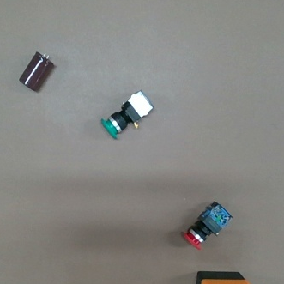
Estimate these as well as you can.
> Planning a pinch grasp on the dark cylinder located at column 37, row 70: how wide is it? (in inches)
1.2
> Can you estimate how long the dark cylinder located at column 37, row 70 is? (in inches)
2.1
